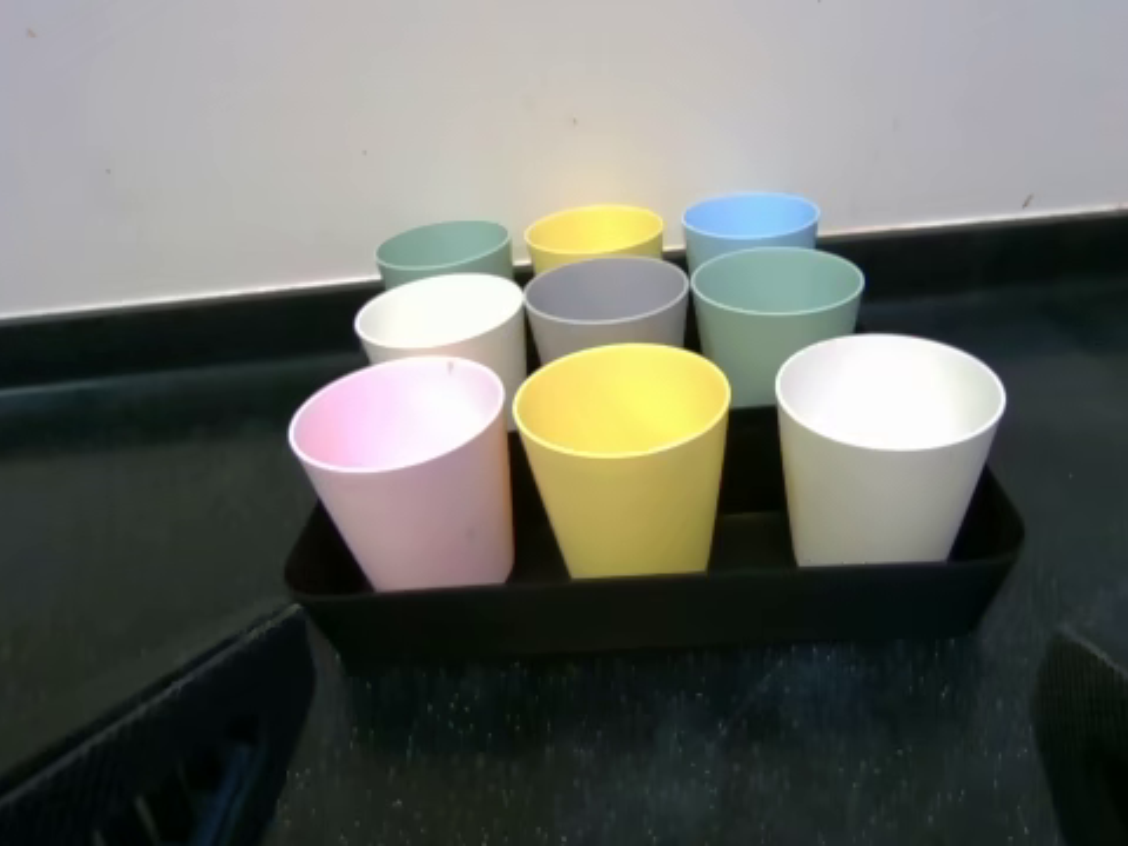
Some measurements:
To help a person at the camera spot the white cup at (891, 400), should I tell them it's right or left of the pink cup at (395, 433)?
Right
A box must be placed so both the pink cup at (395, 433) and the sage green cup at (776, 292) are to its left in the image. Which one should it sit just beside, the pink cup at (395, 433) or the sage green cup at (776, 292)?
The sage green cup
